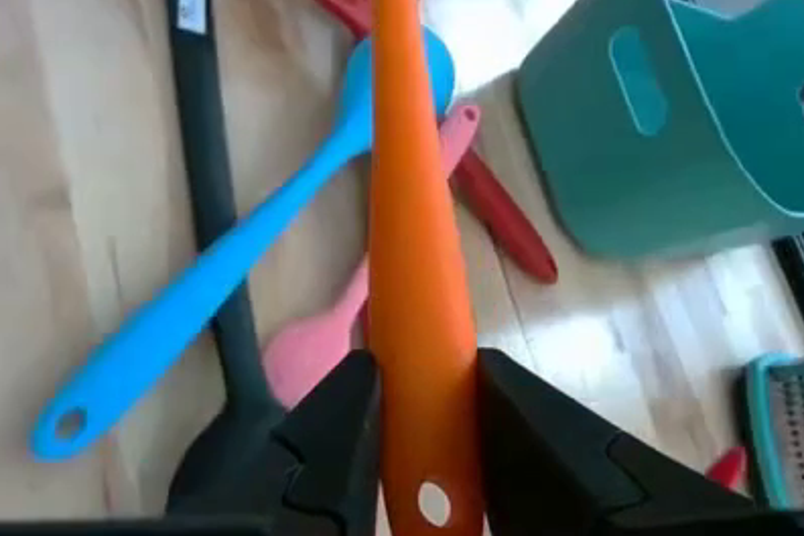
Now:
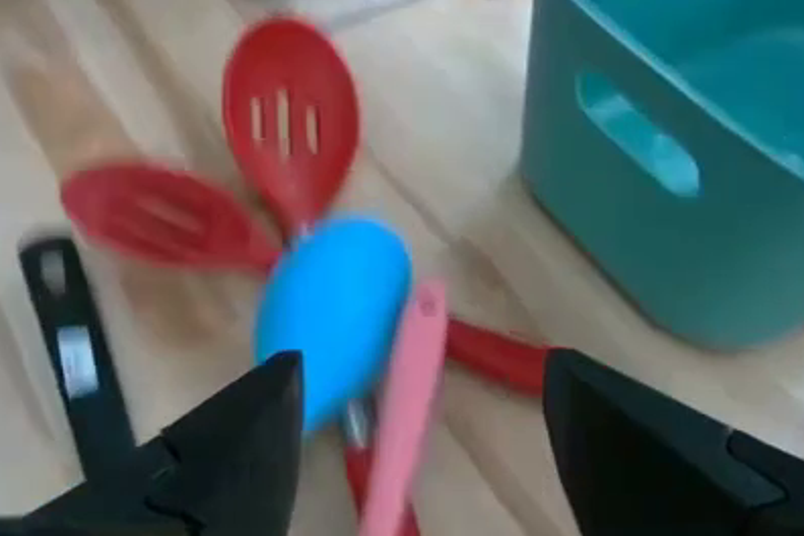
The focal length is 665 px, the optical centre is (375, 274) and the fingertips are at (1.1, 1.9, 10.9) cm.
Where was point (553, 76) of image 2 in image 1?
[594, 21]
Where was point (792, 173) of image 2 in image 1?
[726, 148]
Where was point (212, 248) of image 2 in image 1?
out of view
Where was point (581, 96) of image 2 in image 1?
[612, 44]
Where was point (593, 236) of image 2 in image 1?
[551, 144]
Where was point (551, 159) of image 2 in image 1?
[553, 78]
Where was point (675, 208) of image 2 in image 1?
[629, 141]
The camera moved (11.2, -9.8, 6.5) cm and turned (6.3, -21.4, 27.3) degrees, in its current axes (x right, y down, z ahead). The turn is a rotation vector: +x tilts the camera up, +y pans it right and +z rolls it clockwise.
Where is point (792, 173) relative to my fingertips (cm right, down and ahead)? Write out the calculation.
In image 1: (726, 148)
Lens distortion: small
Without the rotation = (726, 148) rotated by (-6.3, 21.4, -27.3) degrees = (988, -60)
Parallax in y = -60 - 173 = -233 px
Pixels from centre = -60 - 274 = -334 px
Depth = (focal length * move down - pixels from centre * move ahead) / parallax = (665 * (-9.8) - (-334) * 6.5) / (-233) = (-6517 - (-2171)) / (-233) = -4346 / (-233) = 18.7 cm
Right of the camera ≈ 11.9 cm
Down from the camera ≈ -2.9 cm
Offset = (right, down, depth) - fingertips = (11.9, -2.9, 18.7) - (1.1, 1.9, 10.9) = (10.8, -4.8, 7.8) cm
Between the fingers? no
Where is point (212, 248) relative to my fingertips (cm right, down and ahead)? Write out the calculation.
In image 1: out of view, so can't triangulate
Depth by eye ≈ 27.9 cm
Right of the camera = (x - centre x) * depth / focal length = (212 - 375) * 27.9 / 665 = -6.8 cm
Down from the camera = (y - centre y) * depth / focal length = (248 - 274) * 27.9 / 665 = -1.1 cm
Offset = (right, down, depth) - fingertips = (-6.8, -1.1, 27.9) - (1.1, 1.9, 10.9) = (-7.9, -3.0, 17.0) cm
Between the fingers? no
